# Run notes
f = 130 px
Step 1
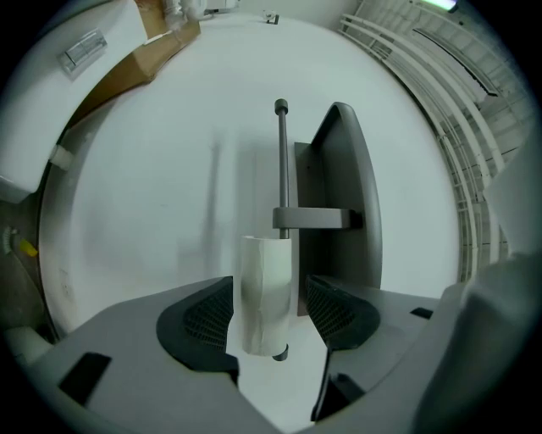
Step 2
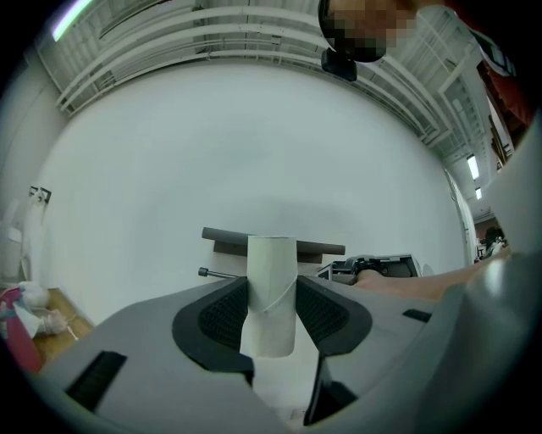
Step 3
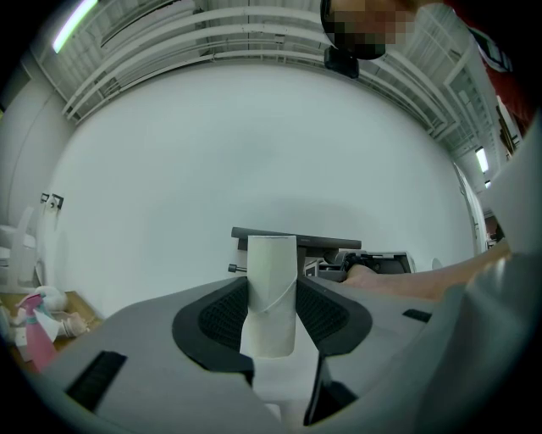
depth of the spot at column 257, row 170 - 38.1 cm
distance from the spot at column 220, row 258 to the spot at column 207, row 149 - 36.7 cm
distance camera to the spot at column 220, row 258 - 30.7 cm
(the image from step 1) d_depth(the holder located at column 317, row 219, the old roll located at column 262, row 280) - 3.3 cm
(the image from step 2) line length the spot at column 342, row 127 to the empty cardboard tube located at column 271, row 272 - 75.3 cm
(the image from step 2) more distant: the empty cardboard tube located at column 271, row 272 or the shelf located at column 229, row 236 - the shelf
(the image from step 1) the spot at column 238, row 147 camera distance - 19.4 cm
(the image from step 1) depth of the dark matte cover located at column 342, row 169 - 13.2 cm
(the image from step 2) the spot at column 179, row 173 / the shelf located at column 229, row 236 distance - 29.7 cm
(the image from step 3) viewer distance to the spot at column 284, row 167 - 39.2 cm
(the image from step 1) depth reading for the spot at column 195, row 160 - 18.4 cm
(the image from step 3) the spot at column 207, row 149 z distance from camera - 39.4 cm
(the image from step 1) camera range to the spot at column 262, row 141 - 20.0 cm
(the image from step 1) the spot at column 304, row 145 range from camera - 20.3 cm
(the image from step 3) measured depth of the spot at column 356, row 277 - 11.9 cm
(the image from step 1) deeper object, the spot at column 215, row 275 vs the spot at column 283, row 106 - the spot at column 215, row 275
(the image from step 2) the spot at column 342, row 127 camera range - 53.0 cm
